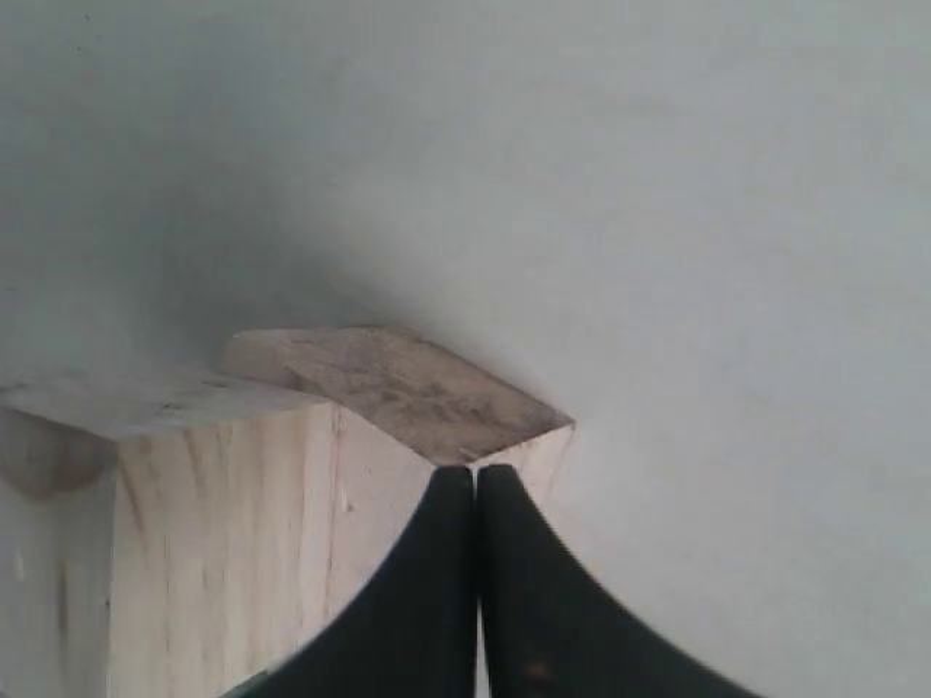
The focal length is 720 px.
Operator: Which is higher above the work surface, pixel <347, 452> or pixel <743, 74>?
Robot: Pixel <347, 452>.
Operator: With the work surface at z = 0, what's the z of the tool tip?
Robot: 117mm.
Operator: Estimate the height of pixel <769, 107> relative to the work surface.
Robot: 0mm.
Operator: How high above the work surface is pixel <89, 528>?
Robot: 142mm.
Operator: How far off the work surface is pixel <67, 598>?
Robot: 142mm.
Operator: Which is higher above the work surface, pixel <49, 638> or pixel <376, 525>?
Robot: Pixel <49, 638>.
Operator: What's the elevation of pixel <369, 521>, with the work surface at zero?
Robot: 79mm.
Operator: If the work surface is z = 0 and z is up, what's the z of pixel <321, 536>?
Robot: 84mm.
